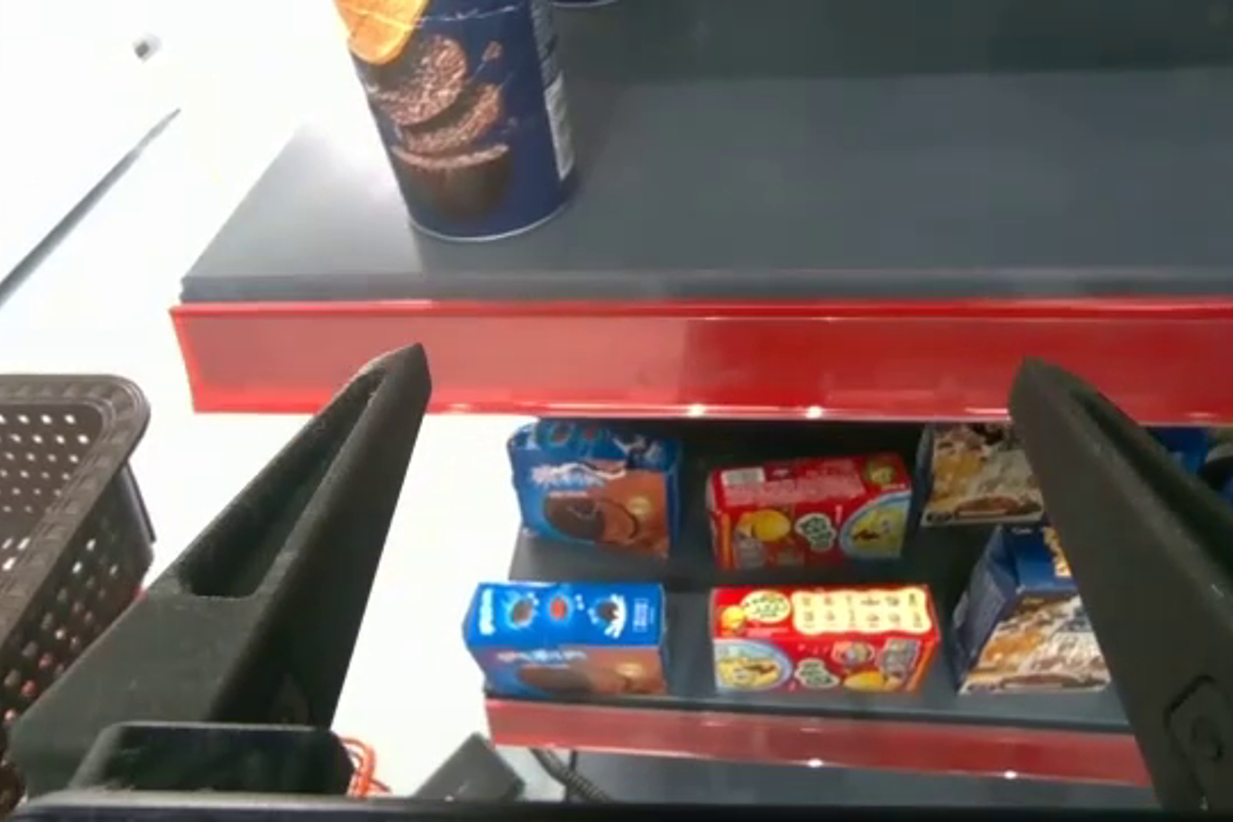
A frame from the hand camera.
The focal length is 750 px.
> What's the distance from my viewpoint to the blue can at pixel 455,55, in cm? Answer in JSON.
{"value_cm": 21.5}
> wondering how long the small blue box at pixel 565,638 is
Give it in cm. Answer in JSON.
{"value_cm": 12.9}
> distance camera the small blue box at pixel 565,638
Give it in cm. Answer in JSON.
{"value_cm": 48.1}
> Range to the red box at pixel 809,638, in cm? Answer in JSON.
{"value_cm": 47.8}
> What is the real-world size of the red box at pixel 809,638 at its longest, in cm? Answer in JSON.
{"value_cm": 14.2}
